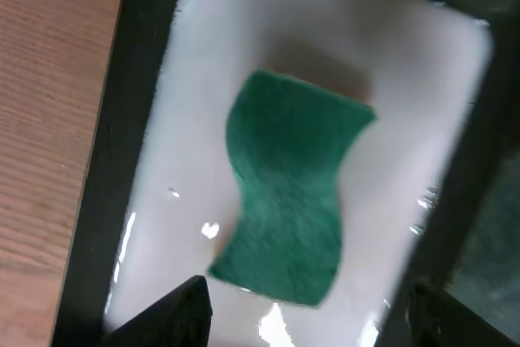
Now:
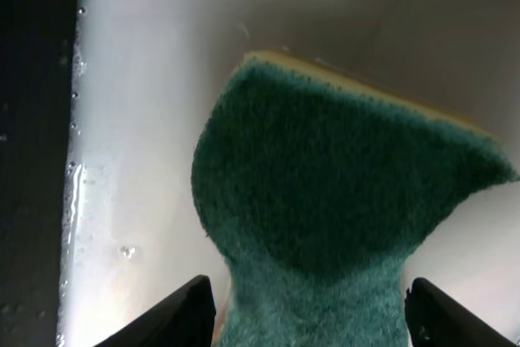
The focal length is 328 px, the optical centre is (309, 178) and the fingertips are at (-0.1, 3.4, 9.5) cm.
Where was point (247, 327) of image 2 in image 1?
[251, 222]
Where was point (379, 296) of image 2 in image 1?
[323, 197]
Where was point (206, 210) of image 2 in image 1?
[231, 145]
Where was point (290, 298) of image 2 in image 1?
[275, 187]
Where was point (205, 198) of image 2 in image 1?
[231, 138]
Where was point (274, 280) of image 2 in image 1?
[264, 177]
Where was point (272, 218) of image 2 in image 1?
[265, 146]
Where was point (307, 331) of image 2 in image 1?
[285, 207]
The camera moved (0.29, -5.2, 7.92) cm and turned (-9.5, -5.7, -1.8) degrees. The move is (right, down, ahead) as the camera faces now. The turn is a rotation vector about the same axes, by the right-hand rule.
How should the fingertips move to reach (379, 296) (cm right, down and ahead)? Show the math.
Same point in image 1: (323, 197)
Lens distortion: small
With the camera's turn undone = (323, 197) rotated by (9.5, 5.7, 1.8) degrees = (356, 143)
Parallax in y = 143 - 296 = -153 px
Pixels from centre = 143 - 178 = -35 px
Depth = (focal length · move down - pixels from centre · move ahead) / parallax = (328 · (-5.2) - (-35) · 7.92) / (-153) = (-1705.6 - (-277.2)) / (-153) = -1428.4 / (-153) = 9.3 cm
Right of the camera = (x - centre x) · depth / focal length = (379 - 309) · 9.3 / 328 = 2.0 cm
Down from the camera = (y - centre y) · depth / focal length = (296 - 178) · 9.3 / 328 = 3.3 cm
Offset = (right, down, depth) - fingertips = (2.0, 3.3, 9.3) - (-0.1, 3.4, 9.5) = (2.1, -0.1, -0.2) cm
Would closing now pinch that exact spot? maybe
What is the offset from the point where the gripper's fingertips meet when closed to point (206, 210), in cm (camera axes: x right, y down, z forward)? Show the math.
Same point in image 1: (231, 145)
Lens distortion: small
With the camera's turn undone = (231, 145) rotated by (9.5, 5.7, 1.8) degrees = (265, 88)
Parallax in y = 88 - 210 = -122 px
Pixels from centre = 88 - 178 = -90 px
Depth = (focal length · move down - pixels from centre · move ahead) / parallax = (328 · (-5.2) - (-90) · 7.92) / (-122) = (-1705.6 - (-712.8)) / (-122) = -992.8 / (-122) = 8.1 cm
Right of the camera = (x - centre x) · depth / focal length = (206 - 309) · 8.1 / 328 = -2.5 cm
Down from the camera = (y - centre y) · depth / focal length = (210 - 178) · 8.1 / 328 = 0.8 cm
Offset = (right, down, depth) - fingertips = (-2.5, 0.8, 8.1) - (-0.1, 3.4, 9.5) = (-2.4, -2.6, -1.4) cm
Would closing now pinch that exact spot? no
